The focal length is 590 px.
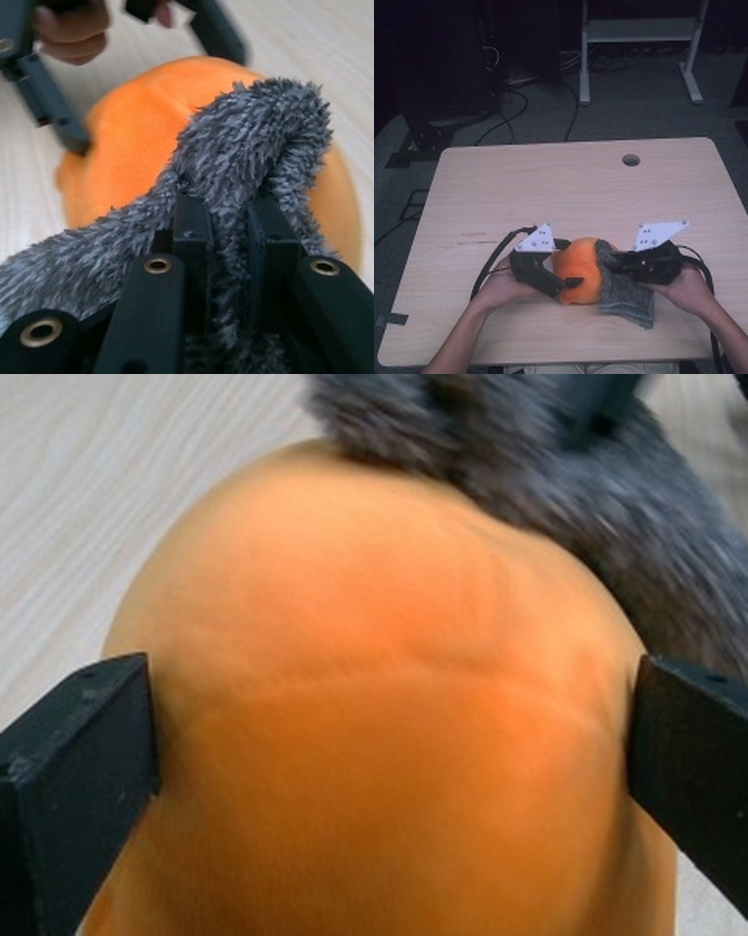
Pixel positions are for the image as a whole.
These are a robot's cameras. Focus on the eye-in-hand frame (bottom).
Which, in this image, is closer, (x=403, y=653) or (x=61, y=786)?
(x=61, y=786)

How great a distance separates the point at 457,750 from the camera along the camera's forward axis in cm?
8.3

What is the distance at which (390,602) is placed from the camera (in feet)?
0.28

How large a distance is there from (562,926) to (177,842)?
0.188 ft

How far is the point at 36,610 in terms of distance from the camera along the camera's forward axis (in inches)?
8.49

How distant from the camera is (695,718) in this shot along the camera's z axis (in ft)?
0.27

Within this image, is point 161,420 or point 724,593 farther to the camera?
point 161,420

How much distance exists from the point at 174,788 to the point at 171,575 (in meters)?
0.03

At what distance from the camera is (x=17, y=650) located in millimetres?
203

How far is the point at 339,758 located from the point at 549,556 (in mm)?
52

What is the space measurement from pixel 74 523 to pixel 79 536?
0.01 meters

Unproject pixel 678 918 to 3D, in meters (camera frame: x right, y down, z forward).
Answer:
(0.081, 0.070, 0.162)

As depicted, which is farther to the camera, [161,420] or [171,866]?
[161,420]

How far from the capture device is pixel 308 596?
0.280ft

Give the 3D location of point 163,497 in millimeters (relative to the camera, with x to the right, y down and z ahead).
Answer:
(-97, -73, 264)

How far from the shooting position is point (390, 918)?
8.2cm

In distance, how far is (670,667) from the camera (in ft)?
0.29

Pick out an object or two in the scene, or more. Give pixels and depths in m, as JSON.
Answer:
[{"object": "ball", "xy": [374, 726], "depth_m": 0.083}, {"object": "sock", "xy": [576, 523], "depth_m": 0.119}]
